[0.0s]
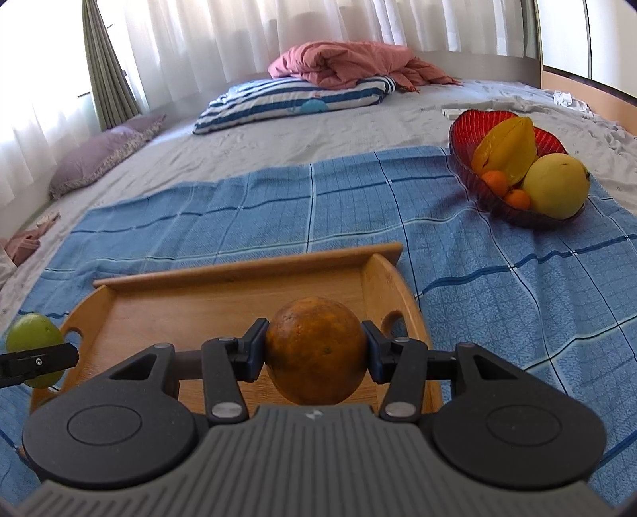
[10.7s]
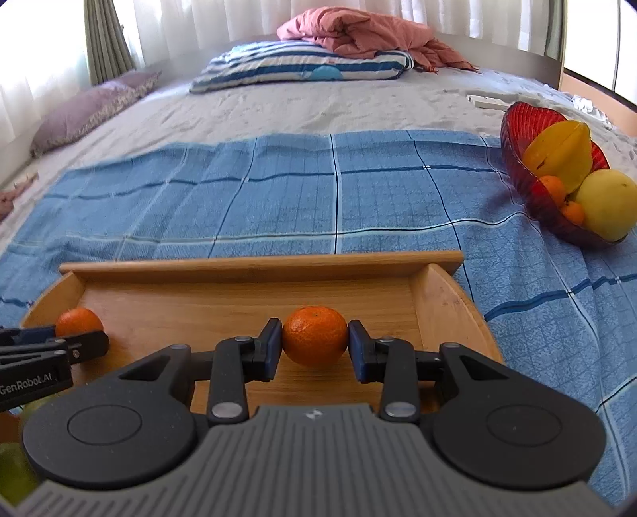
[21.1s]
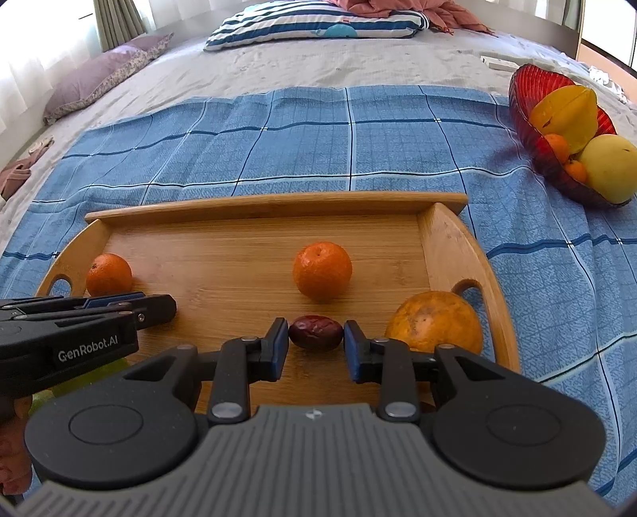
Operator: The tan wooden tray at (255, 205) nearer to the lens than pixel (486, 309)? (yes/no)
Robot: No.
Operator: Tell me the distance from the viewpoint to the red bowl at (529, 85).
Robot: 25.4 centimetres.
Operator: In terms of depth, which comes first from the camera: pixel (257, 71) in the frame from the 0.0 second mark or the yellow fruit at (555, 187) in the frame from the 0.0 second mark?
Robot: The yellow fruit at (555, 187) in the frame from the 0.0 second mark.
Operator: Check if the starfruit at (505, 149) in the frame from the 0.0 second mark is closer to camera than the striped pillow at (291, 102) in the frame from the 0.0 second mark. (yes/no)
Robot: Yes.
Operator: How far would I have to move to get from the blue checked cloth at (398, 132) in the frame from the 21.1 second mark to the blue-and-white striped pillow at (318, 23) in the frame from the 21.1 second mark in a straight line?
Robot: 63.9 centimetres.
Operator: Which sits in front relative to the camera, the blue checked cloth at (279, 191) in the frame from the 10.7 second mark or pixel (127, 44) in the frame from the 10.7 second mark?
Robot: The blue checked cloth at (279, 191) in the frame from the 10.7 second mark.
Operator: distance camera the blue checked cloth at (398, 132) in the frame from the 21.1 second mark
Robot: 31.3 centimetres.
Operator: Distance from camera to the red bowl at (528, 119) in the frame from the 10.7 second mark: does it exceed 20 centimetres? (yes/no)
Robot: Yes.
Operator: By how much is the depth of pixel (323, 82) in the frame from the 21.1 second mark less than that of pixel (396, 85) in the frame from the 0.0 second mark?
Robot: 52.2 centimetres.
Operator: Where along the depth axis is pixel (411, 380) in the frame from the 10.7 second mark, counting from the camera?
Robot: 6.9 centimetres.
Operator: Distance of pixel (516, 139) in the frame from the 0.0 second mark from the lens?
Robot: 29.5 centimetres.
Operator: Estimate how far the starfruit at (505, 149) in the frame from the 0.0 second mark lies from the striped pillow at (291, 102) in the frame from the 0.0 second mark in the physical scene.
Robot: 73.6 centimetres.
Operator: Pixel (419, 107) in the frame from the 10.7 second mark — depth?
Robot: 53.1 centimetres.
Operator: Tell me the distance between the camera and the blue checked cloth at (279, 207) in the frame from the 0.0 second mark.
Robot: 39.9 centimetres.
